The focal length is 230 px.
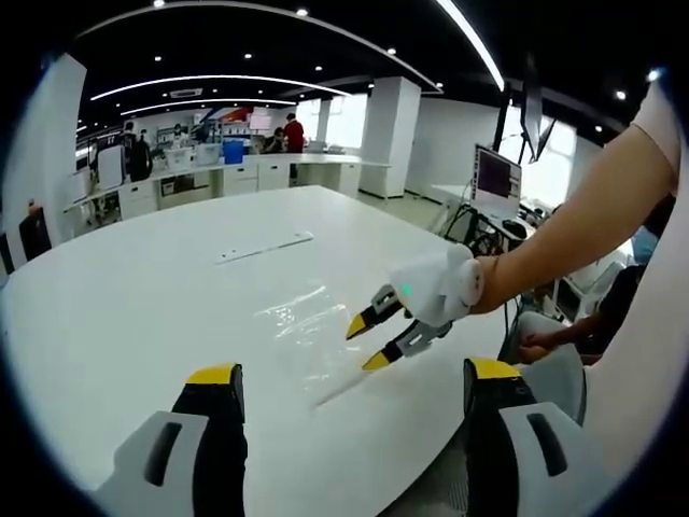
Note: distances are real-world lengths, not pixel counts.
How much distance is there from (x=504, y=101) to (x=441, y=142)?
13.747 feet

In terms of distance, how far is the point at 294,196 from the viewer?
3.518 ft

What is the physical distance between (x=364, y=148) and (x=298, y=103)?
11.117 ft

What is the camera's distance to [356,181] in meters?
3.334

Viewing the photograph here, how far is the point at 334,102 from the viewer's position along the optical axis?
518.9 cm

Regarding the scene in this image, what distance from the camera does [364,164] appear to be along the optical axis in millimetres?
3266

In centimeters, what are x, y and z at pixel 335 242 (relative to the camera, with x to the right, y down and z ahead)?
(-4.6, -4.7, 67.1)

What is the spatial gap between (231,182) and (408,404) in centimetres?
257.1

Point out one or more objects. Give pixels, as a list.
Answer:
- clear food packaging bags (307, 327)
- white table (128, 291)

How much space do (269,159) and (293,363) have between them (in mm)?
2710

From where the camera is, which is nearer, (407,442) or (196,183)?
(407,442)

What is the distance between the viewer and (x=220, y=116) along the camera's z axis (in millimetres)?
4801

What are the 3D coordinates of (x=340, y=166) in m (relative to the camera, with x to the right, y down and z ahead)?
(-0.143, -1.281, 2.989)

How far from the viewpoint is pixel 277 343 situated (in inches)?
13.01

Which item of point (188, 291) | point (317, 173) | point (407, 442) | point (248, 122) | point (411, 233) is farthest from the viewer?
point (248, 122)

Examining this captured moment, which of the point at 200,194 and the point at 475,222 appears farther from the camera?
the point at 200,194

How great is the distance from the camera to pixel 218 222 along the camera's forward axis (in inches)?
27.66

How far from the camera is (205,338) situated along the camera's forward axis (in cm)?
30.2
